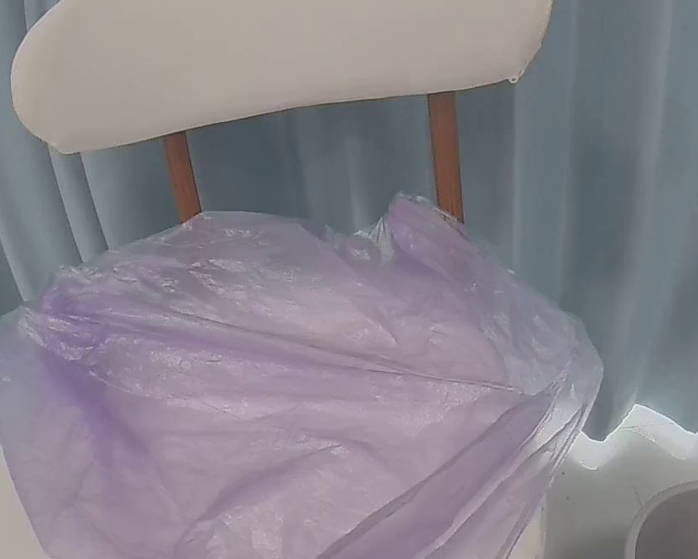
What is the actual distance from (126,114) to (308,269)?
0.31 metres

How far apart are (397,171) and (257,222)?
30.5cm

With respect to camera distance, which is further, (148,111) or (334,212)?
(334,212)

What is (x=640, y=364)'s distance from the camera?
0.76m

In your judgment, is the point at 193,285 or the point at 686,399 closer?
the point at 193,285

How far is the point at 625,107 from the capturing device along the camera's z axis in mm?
547

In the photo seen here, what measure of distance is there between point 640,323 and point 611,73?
45.2 cm

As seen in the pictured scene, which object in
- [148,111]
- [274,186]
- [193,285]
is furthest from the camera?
[274,186]

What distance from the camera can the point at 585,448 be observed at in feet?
2.73

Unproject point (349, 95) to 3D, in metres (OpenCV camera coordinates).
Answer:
(-0.006, -0.190, 0.465)

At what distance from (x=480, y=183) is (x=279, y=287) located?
0.46m

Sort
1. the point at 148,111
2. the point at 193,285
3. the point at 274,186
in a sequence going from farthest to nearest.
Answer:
the point at 274,186 → the point at 148,111 → the point at 193,285

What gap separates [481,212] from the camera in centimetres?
70.3

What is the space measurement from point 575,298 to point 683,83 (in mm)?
412

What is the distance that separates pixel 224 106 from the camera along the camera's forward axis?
19.28 inches

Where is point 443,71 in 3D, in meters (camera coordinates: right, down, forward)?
(0.076, -0.193, 0.393)

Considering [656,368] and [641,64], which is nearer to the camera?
[641,64]

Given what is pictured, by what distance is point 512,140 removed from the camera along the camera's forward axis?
2.007 ft

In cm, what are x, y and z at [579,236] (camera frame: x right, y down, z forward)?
(38.3, -8.8, 68.8)

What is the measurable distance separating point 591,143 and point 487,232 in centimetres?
21.8

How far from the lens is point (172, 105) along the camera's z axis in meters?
0.49

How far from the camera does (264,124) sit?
642mm

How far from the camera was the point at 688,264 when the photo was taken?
0.66 metres
